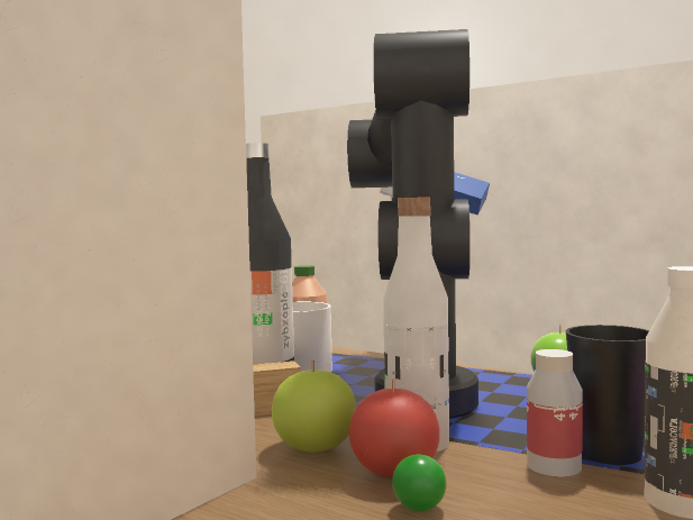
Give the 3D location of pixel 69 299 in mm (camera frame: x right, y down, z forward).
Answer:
(-174, 25, 419)

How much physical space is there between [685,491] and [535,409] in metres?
0.123

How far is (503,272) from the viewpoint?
126.5 centimetres

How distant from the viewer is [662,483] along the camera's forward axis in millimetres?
485

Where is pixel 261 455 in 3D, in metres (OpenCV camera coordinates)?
(-0.078, 0.178, 0.611)

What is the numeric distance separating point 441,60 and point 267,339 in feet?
1.218

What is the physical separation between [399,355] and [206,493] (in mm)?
201

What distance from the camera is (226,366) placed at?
529 millimetres

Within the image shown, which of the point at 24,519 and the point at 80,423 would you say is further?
the point at 80,423

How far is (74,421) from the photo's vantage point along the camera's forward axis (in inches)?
16.72

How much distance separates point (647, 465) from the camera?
50.0 centimetres

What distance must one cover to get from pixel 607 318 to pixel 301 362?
588 millimetres

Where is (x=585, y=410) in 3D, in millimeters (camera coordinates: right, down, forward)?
(206, 130, 578)

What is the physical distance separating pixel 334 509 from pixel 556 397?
200 mm

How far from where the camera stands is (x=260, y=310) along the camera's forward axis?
0.786 meters

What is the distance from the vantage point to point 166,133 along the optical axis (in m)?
0.475

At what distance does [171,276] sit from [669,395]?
36.6 cm

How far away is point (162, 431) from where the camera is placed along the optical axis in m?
0.481

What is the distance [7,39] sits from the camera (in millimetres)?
382
